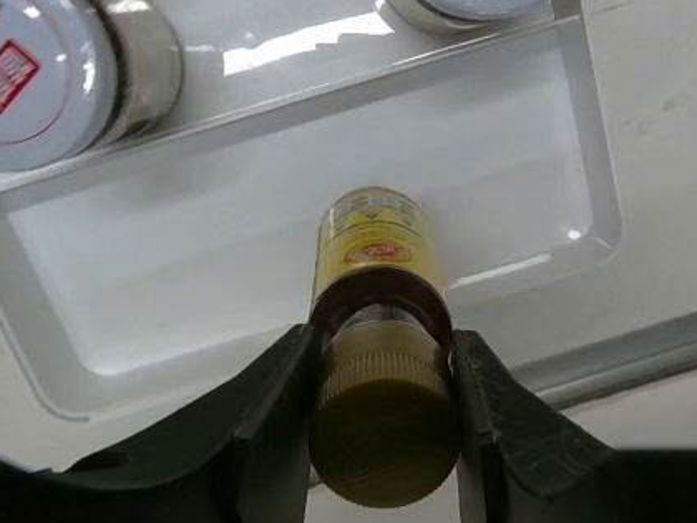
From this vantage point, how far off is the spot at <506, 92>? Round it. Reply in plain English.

From where the picture was taken, the spot at <506, 92> is about 29 cm away.

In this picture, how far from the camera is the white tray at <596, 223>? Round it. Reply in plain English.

The z-distance from the camera to the white tray at <596, 223> is 31 cm.

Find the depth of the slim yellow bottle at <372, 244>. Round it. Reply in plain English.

Relative to the camera, the slim yellow bottle at <372, 244> sits at a depth of 17 cm.

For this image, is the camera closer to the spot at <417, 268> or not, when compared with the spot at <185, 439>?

no

